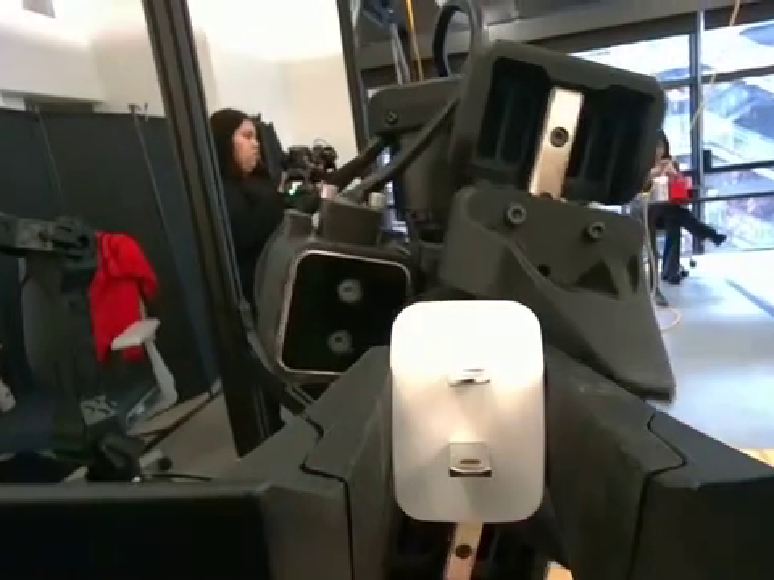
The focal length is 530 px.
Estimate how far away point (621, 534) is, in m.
0.068
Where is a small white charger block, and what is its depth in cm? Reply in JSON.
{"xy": [468, 368], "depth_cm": 9.5}
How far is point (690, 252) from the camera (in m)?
3.926
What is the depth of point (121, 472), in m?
0.714
